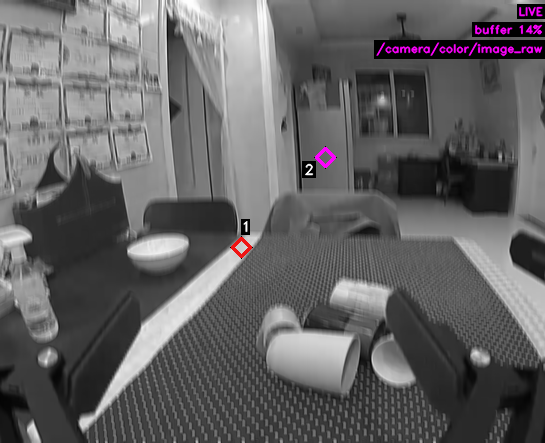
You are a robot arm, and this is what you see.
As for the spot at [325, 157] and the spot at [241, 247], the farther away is the spot at [325, 157].
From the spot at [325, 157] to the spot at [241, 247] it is 3.26 m.
